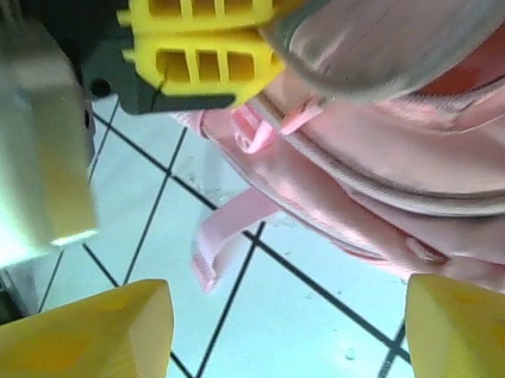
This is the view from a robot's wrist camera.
To line the gripper up with the student bag at column 491, row 112, it needs to move 63 millimetres to the right.
The photo places the student bag at column 491, row 112 at a depth of 141 millimetres.
Seen from the hand camera, aiming at the student bag at column 491, row 112 calls for a shift up.
